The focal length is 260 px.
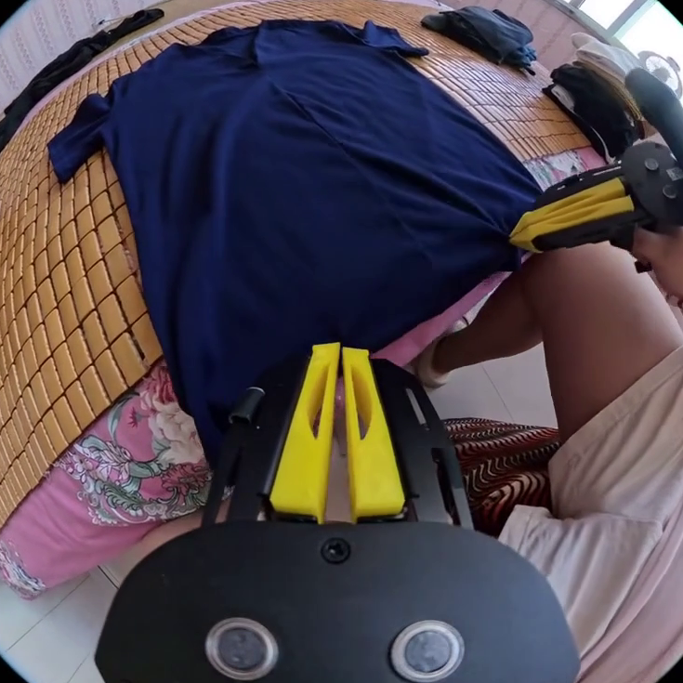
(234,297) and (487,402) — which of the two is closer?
(234,297)

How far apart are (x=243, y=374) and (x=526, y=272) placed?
0.400m

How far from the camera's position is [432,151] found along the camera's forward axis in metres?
0.234

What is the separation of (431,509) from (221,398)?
165 millimetres

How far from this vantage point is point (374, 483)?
0.214 feet

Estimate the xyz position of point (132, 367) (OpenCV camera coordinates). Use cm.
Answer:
(-16.4, 2.0, 16.6)

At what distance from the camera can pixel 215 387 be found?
0.177m

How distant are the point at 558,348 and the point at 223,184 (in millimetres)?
426

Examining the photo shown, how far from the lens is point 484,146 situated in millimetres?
252

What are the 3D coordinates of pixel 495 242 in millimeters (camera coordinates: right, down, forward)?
(159, -102, 231)

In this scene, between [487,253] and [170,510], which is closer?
[170,510]

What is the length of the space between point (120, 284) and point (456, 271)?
29.7 centimetres

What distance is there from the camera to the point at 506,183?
245 millimetres

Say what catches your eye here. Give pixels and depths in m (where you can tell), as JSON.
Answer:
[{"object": "bamboo mat", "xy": [45, 281]}, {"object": "navy short-sleeve shirt", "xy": [307, 161], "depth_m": 0.208}, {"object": "floral pink sheet", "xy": [128, 466], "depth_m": 0.160}]

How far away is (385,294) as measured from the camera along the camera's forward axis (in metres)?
0.206

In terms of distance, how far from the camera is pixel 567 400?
250 mm

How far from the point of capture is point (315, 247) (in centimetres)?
20.0

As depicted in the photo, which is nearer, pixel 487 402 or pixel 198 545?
pixel 198 545
